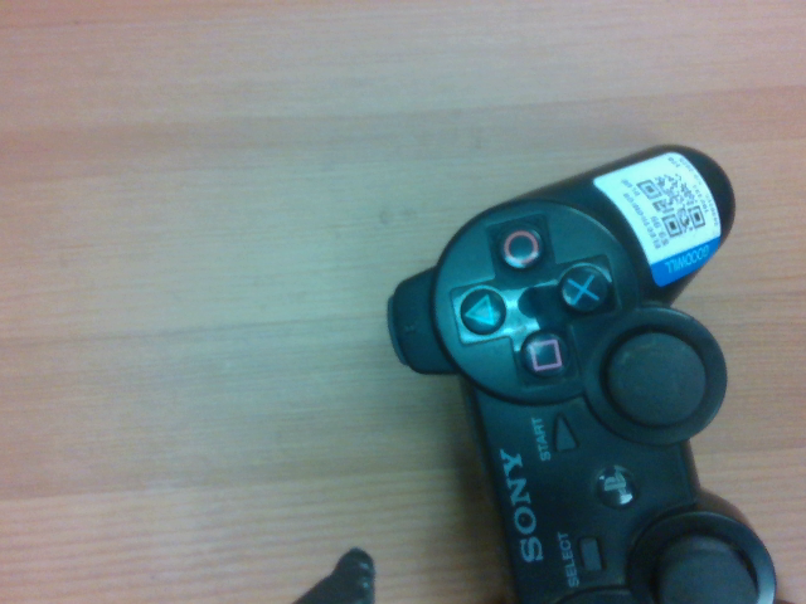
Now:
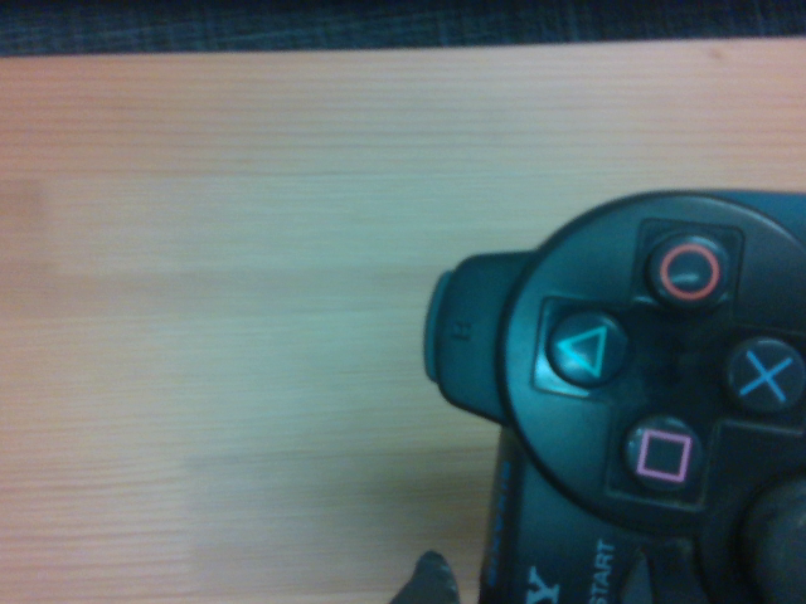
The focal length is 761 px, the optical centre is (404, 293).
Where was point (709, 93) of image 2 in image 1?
out of view
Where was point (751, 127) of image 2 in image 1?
out of view
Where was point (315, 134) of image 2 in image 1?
out of view
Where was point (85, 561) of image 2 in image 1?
out of view
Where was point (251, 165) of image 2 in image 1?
out of view
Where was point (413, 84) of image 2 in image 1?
out of view
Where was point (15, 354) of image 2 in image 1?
out of view
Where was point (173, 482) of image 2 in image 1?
out of view
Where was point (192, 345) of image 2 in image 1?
out of view
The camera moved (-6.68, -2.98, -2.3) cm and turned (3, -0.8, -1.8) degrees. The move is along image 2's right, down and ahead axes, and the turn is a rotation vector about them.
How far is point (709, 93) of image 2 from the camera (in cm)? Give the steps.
Match in image 1: out of view, so can't triangulate
Depth by eye ≈ 23.8 cm
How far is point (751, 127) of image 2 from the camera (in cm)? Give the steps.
Match in image 1: out of view, so can't triangulate
Depth by eye ≈ 23.7 cm
